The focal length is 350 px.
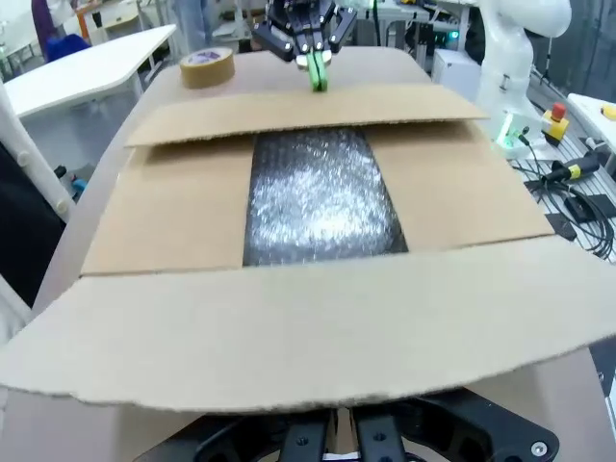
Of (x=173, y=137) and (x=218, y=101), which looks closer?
(x=173, y=137)

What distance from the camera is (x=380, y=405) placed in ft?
0.290

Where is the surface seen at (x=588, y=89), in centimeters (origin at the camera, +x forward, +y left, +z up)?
(229.5, -265.2, 137.2)

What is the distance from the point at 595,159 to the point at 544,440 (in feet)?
2.891

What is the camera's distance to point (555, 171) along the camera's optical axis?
23.27 inches

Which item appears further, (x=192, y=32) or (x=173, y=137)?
(x=192, y=32)

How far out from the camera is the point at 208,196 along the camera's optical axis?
0.826 ft

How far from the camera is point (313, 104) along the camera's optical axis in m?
0.316

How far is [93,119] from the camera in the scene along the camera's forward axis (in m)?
2.467

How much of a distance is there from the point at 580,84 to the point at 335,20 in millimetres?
3488

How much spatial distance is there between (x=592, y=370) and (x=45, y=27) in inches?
181.06

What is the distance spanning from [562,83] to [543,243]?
3.684 metres

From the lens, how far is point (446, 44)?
7.006 ft

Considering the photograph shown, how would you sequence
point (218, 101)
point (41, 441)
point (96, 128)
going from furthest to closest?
point (96, 128) → point (218, 101) → point (41, 441)

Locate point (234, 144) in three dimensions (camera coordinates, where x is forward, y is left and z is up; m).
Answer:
(0.294, 0.064, 0.079)

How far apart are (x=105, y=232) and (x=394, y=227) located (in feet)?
0.690

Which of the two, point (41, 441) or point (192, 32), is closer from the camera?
point (41, 441)

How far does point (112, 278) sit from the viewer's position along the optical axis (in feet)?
0.652

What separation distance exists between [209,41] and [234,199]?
3845 millimetres

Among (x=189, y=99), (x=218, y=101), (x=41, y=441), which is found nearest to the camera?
(x=41, y=441)

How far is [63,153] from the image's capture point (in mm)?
2149

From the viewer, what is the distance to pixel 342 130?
0.302 meters

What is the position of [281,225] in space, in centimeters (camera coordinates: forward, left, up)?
(23.0, 1.7, 0.7)
